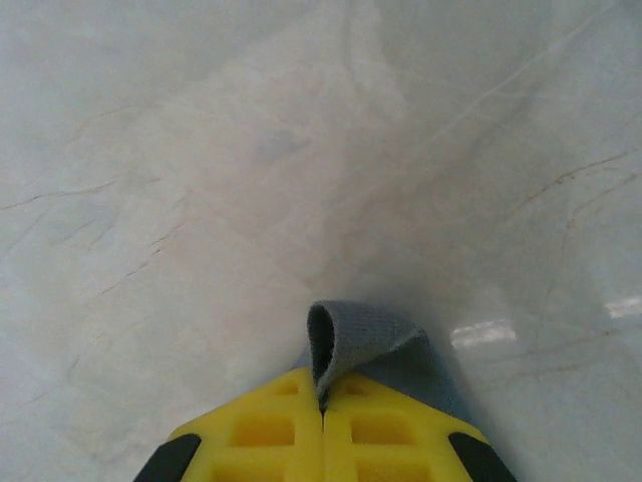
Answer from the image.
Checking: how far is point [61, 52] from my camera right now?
3.5 inches.
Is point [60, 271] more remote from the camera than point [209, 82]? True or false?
True.
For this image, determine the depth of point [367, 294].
3.8 inches.
